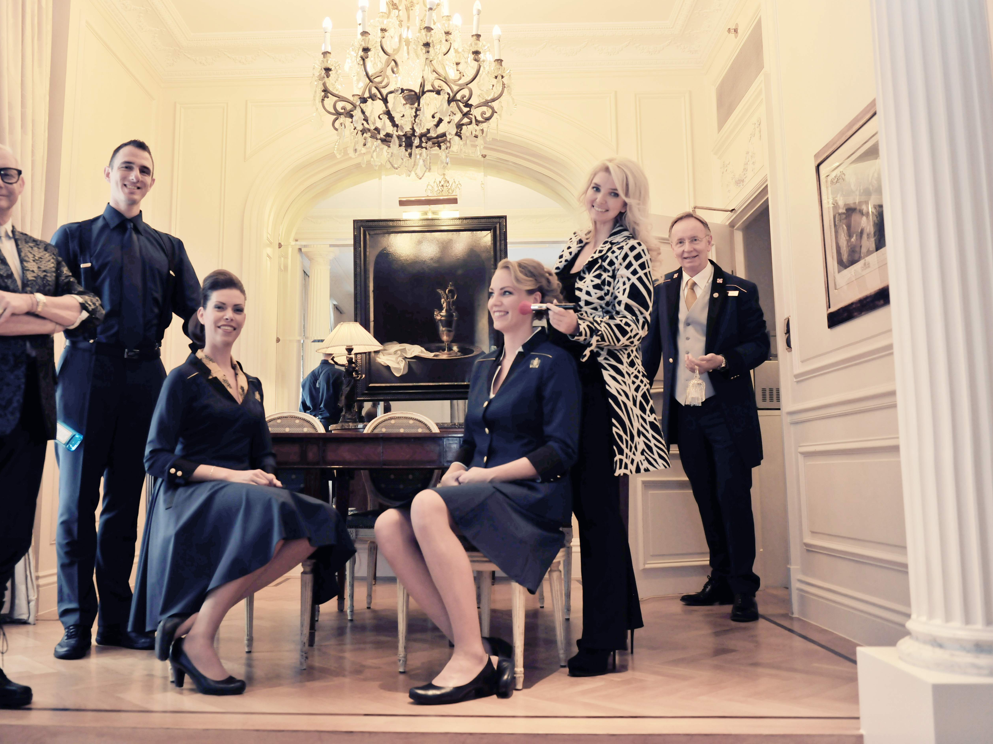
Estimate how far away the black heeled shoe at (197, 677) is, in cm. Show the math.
Opposite edges: (172, 645), (241, 693)
Physical size across the line of sight ≈ 25.8 cm
Apparent size = √((241 - 172)² + (693 - 645)²) = 84 px
Focal length ≈ 930 px
Depth = focal length × physical size / apparent size = 930 × 25.8 / 84 = 285.6 cm
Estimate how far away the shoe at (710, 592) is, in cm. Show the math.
Opposite edges: (680, 598), (733, 595)
Physical size across the line of sight ≈ 26.5 cm
Apparent size = √((733 - 680)² + (598 - 595)²) = 53 px
Depth = focal length × physical size / apparent size = 930 × 26.5 / 53 = 465.0 cm
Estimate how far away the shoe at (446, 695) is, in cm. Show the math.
Opposite edges: (411, 688), (516, 677)
Physical size across the line of sight ≈ 29.7 cm
Apparent size = √((516 - 411)² + (688 - 677)²) = 106 px
Depth = focal length × physical size / apparent size = 930 × 29.7 / 106 = 260.6 cm
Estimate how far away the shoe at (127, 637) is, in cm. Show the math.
Opposite edges: (97, 633), (154, 640)
Physical size across the line of sight ≈ 21.4 cm
Apparent size = √((154 - 97)² + (640 - 633)²) = 57 px
Depth = focal length × physical size / apparent size = 930 × 21.4 / 57 = 349.2 cm
